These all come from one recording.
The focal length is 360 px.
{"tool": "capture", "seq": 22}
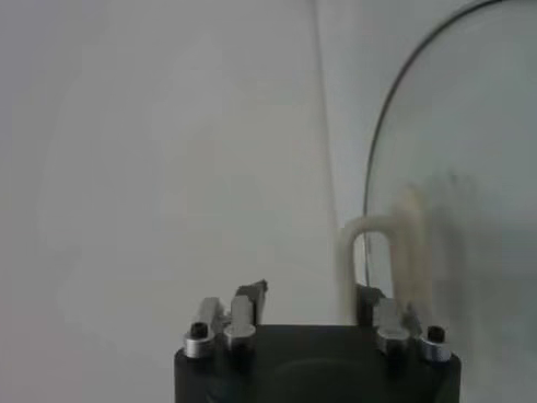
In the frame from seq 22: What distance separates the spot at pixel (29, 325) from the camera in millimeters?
436
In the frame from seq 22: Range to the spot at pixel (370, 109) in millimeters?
304
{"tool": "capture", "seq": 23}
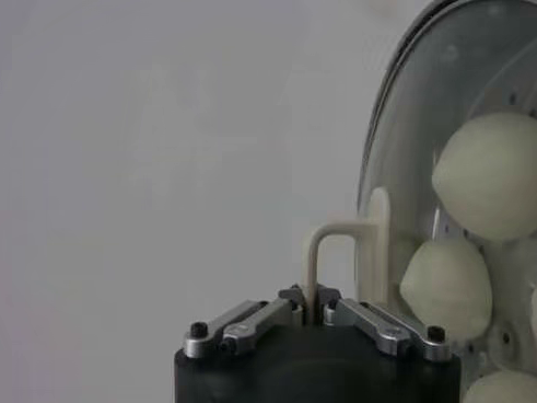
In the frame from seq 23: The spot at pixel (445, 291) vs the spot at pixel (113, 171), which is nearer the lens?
spot at pixel (445, 291)
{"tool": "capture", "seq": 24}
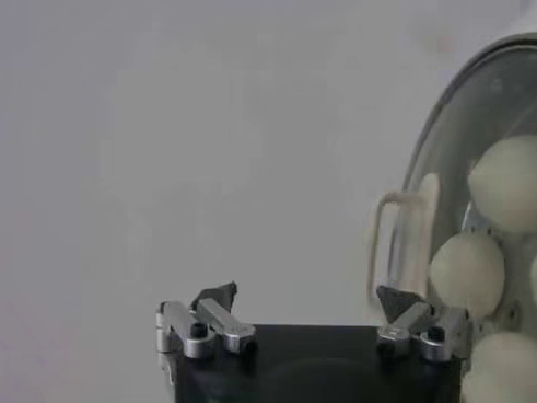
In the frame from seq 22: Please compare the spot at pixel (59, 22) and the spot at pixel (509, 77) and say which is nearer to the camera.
spot at pixel (509, 77)
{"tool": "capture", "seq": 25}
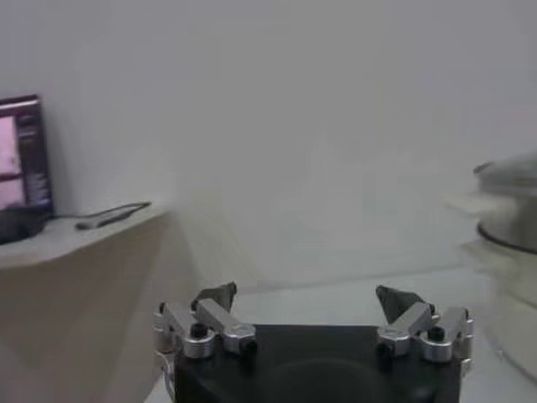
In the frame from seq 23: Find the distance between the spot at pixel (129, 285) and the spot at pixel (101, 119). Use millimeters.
229
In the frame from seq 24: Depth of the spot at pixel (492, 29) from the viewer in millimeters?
547
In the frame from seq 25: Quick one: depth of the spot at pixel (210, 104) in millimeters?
721
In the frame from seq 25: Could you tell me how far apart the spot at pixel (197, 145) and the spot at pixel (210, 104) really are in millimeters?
84
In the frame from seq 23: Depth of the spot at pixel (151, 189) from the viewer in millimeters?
509
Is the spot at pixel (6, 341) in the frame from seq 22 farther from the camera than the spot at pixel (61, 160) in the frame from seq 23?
No.
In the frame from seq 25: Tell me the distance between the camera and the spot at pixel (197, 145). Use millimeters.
737
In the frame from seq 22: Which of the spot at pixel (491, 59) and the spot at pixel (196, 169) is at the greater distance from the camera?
spot at pixel (196, 169)
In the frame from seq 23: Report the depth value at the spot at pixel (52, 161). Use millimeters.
505
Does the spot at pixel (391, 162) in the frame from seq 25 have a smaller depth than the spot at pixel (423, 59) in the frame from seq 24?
No.
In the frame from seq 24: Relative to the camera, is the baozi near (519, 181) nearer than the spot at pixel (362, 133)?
Yes.
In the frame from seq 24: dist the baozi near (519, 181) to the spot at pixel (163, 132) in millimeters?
489
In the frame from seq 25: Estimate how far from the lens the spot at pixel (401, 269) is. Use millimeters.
719
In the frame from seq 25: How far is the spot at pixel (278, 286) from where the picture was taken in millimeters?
755
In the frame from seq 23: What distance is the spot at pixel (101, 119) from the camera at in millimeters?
501
